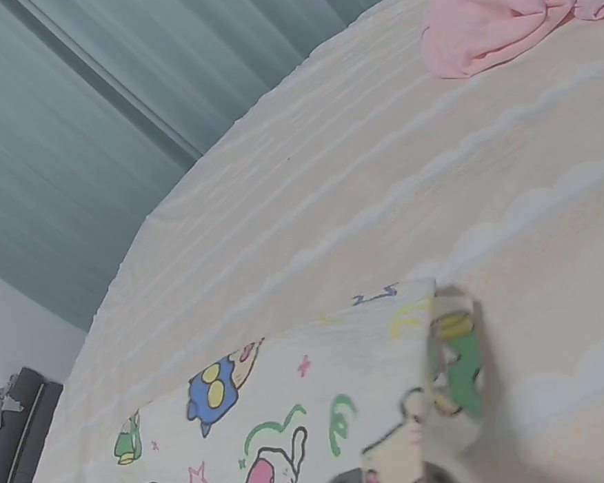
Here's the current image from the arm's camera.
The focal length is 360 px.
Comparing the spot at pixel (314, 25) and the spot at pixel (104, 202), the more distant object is the spot at pixel (104, 202).
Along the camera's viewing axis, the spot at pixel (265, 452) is twelve centimetres out.
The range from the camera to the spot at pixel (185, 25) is one hundred twenty-six centimetres.
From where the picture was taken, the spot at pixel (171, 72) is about one hundred thirty-seven centimetres away.
